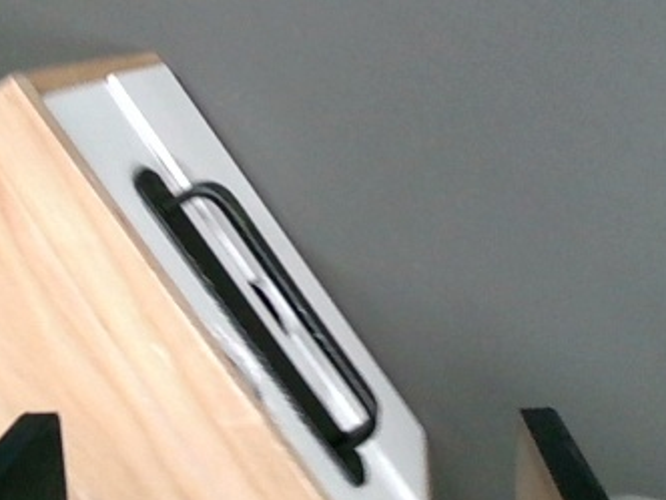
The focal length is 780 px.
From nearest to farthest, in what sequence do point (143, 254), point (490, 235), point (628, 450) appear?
point (143, 254)
point (490, 235)
point (628, 450)

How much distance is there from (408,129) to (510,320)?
0.517ft

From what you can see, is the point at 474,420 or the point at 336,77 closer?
the point at 336,77

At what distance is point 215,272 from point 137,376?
0.228 feet

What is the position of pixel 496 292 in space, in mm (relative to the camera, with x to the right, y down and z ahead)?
(118, 29, 564)

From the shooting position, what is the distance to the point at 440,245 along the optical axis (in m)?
0.557

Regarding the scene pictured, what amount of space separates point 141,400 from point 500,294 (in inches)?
11.26

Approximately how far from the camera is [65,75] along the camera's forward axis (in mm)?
382

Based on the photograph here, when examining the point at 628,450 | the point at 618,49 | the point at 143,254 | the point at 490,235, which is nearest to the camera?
the point at 143,254

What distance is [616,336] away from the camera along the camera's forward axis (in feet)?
1.858

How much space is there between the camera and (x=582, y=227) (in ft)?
1.789

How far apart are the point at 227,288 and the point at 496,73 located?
0.241 m

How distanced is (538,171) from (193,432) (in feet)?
0.974

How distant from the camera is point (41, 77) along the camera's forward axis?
357mm

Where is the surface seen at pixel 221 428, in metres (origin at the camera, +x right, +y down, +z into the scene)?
(-0.052, 0.083, 0.375)

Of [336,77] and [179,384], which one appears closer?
[179,384]

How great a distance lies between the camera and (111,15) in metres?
0.529

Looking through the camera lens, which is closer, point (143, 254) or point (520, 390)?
point (143, 254)

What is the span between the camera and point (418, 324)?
0.576m

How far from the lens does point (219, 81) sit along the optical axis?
21.11 inches

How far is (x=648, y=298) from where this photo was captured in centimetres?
55.6

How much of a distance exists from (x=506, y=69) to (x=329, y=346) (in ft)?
0.755

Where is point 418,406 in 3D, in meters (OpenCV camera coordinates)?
(0.064, 0.115, 0.593)
